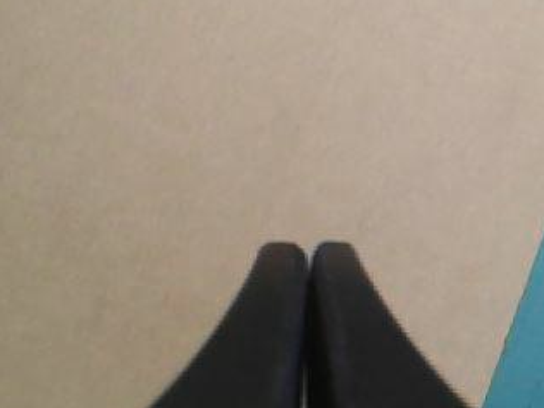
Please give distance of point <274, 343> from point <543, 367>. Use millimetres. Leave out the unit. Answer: 270
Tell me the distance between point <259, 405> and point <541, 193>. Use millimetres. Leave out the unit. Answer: 274
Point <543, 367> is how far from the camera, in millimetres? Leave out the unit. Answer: 338
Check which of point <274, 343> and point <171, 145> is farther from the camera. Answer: point <171, 145>
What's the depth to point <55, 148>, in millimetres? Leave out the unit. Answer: 319
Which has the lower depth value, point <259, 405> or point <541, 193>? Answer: point <259, 405>
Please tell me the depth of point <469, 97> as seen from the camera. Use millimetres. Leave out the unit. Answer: 330
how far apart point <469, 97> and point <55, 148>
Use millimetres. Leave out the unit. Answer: 159
